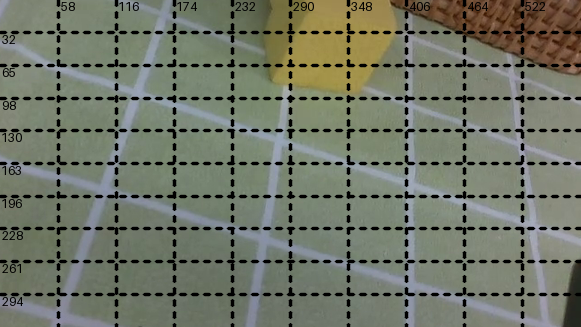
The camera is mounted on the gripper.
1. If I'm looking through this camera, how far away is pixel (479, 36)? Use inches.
12.9
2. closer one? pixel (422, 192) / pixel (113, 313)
pixel (113, 313)
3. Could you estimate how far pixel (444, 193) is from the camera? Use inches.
11.0
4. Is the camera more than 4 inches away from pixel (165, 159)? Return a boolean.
True
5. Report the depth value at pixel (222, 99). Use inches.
10.4
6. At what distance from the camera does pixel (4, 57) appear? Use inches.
9.5
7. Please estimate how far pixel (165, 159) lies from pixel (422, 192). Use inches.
3.6
